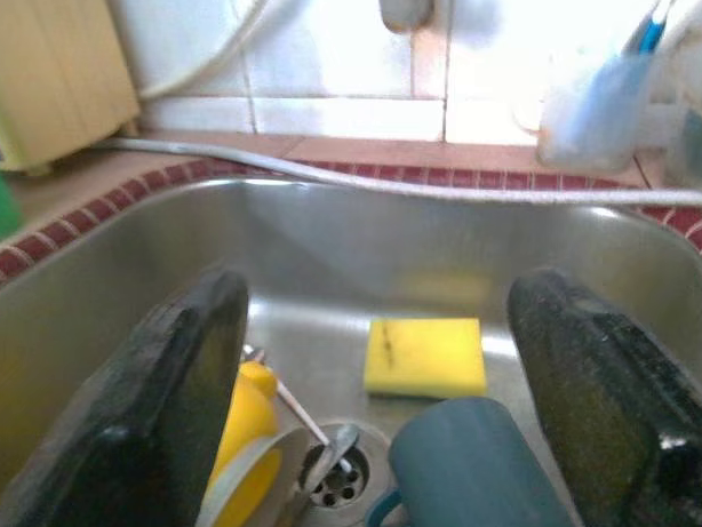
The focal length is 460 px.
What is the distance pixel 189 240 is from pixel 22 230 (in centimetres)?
12.1

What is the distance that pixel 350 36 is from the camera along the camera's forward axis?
384 millimetres

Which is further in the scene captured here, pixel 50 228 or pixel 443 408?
pixel 50 228

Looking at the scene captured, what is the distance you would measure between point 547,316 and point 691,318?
0.687 feet

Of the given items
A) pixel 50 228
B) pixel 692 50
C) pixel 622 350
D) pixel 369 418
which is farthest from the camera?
pixel 369 418

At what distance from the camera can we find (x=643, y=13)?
10.43 inches

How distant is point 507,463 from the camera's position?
23.7 cm

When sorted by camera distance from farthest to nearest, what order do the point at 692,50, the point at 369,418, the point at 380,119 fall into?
the point at 380,119, the point at 369,418, the point at 692,50

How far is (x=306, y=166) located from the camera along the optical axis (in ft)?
1.221

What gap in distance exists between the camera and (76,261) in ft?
1.038

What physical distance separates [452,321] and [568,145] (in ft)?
0.522

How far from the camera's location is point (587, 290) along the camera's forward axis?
0.275 feet

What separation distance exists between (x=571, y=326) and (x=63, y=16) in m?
0.445

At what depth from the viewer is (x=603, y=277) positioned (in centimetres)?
30.6

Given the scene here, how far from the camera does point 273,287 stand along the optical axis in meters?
0.429

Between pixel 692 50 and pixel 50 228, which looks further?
pixel 50 228

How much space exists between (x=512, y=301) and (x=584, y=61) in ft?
0.863

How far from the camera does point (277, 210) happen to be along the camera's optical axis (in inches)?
15.36

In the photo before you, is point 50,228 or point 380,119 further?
point 380,119

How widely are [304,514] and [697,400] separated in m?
0.288

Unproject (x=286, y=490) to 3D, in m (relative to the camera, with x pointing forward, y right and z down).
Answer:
(0.287, -0.040, 0.142)

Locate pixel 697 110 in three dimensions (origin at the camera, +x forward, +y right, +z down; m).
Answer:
(0.259, 0.194, -0.086)

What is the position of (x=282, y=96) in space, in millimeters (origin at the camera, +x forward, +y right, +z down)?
(430, -64, -156)
